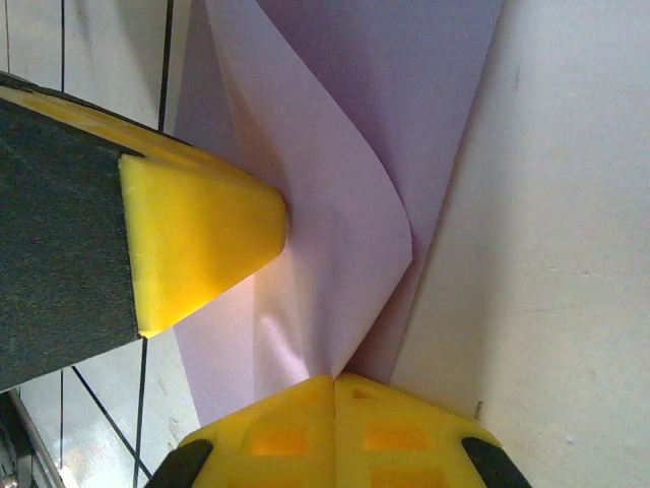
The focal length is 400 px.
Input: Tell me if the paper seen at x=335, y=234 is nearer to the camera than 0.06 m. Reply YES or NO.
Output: NO
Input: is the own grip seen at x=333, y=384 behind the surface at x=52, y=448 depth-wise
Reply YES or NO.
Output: NO
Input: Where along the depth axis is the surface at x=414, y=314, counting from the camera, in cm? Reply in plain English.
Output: Relative to the camera, the surface at x=414, y=314 sits at a depth of 8.0 cm.
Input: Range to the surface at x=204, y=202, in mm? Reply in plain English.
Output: The z-distance from the camera to the surface at x=204, y=202 is 78 mm.
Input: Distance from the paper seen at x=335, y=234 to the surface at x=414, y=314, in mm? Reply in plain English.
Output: The vector from the surface at x=414, y=314 to the paper seen at x=335, y=234 has a length of 24 mm.
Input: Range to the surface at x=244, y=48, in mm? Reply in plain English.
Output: The surface at x=244, y=48 sits 104 mm from the camera.
